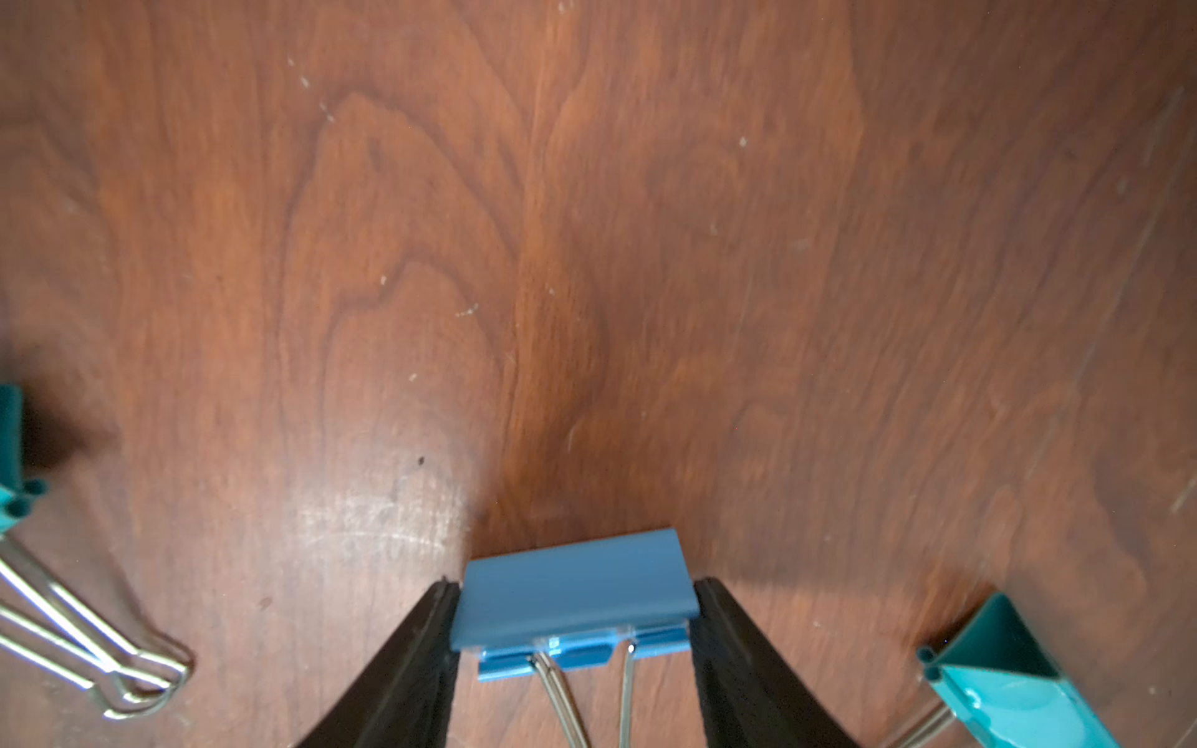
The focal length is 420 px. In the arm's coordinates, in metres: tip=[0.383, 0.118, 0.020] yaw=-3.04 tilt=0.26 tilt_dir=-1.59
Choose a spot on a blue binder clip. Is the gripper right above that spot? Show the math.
Blue binder clip: at (550, 606)
Spot straight below the gripper: (583, 607)
Error right in the image: about -0.006 m
Error up in the image: about 0.008 m
Image right, in the arm's axes = (cos(yaw), sin(yaw)) = (cos(-3.04), sin(-3.04)) = (-0.995, -0.101)
Image up, in the arm's axes = (-sin(yaw), cos(yaw)) = (0.101, -0.995)
Move = error right * image right + error up * image up = -0.006 * (-0.995, -0.101) + 0.008 * (0.101, -0.995) = (0.007, -0.007) m
Goal = tip + move = (0.383, 0.118) + (0.007, -0.007) = (0.390, 0.111) m
Length of the move = sqrt(0.007^2 + (-0.007)^2) = 0.010 m
Lined up (within 0.02 m)? 0.010 < 0.02, so yes
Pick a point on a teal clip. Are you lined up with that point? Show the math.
Teal clip: at (1007, 692)
Spot straight below the gripper: (583, 607)
Error right in the image: about 0.097 m
Error up in the image: about -0.016 m
Image right, in the arm's axes = (cos(yaw), sin(yaw)) = (cos(-3.04), sin(-3.04)) = (-0.995, -0.101)
Image up, in the arm's axes = (-sin(yaw), cos(yaw)) = (0.101, -0.995)
Move = error right * image right + error up * image up = 0.097 * (-0.995, -0.101) + (-0.016) * (0.101, -0.995) = (-0.098, 0.006) m
Goal = tip + move = (0.383, 0.118) + (-0.098, 0.006) = (0.285, 0.124) m
Length of the move = sqrt((-0.098)^2 + 0.006^2) = 0.098 m
Lined up (within 0.02 m)? 0.098 >= 0.02, so no
